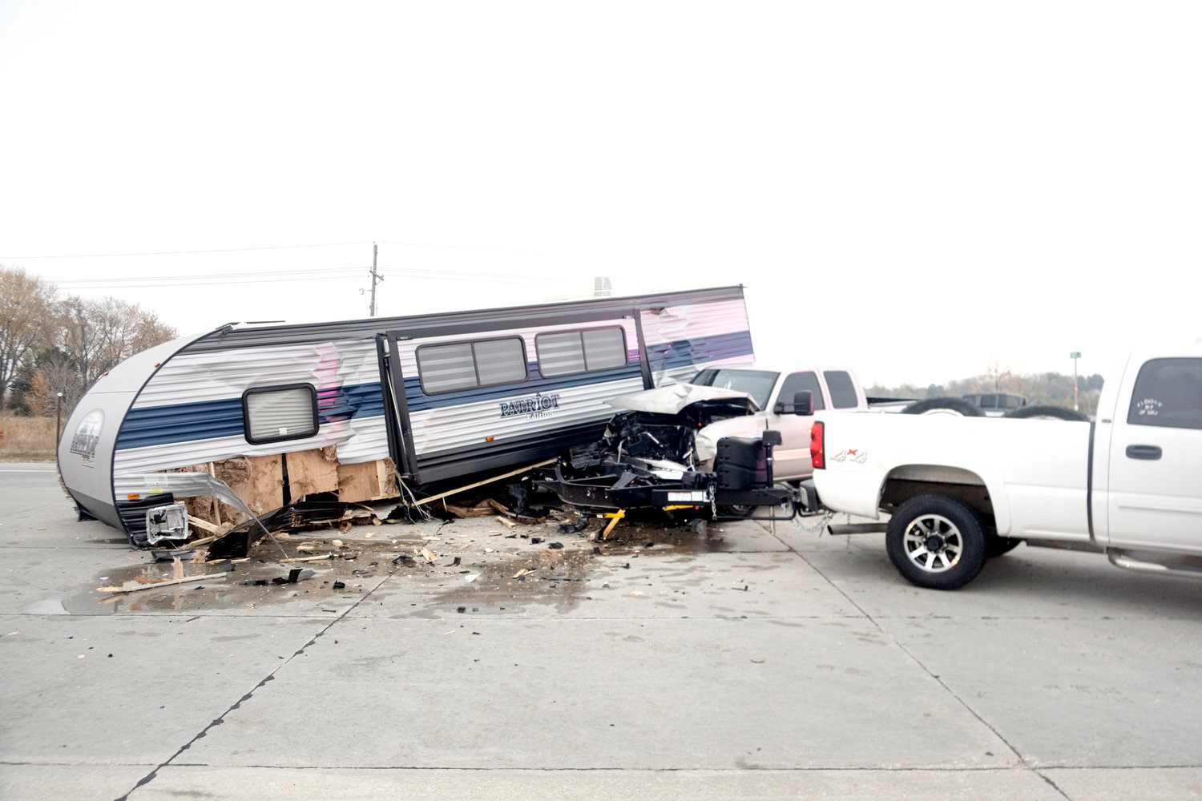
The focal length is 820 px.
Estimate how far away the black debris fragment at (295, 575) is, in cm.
785.5
